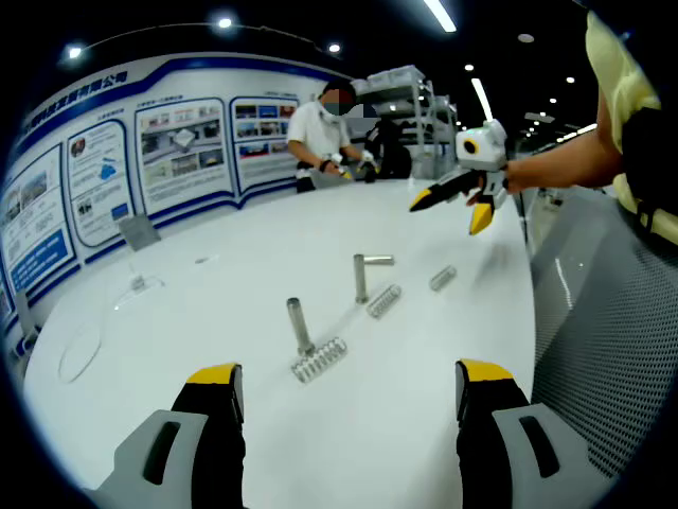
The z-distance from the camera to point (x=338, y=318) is 242 millimeters.
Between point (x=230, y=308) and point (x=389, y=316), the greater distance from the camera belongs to point (x=230, y=308).
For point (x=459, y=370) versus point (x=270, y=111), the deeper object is point (x=270, y=111).
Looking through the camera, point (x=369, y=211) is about 692 millimeters away.
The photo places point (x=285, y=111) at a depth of 2194 millimeters.
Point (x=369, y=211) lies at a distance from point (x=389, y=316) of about 505 millimeters.
